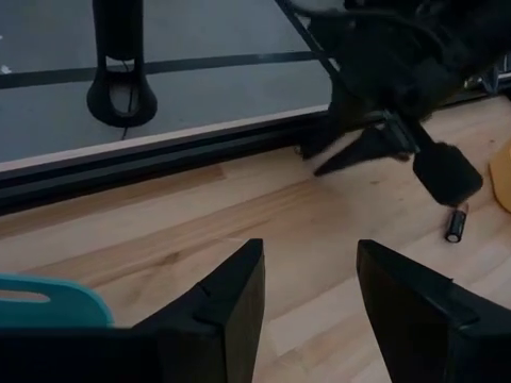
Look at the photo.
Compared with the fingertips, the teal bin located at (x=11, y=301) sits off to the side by 13.8 cm left.
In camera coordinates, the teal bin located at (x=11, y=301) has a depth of 16.3 cm.
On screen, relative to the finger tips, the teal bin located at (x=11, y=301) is lower.
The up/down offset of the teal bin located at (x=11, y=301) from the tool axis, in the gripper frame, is 4.9 cm down.
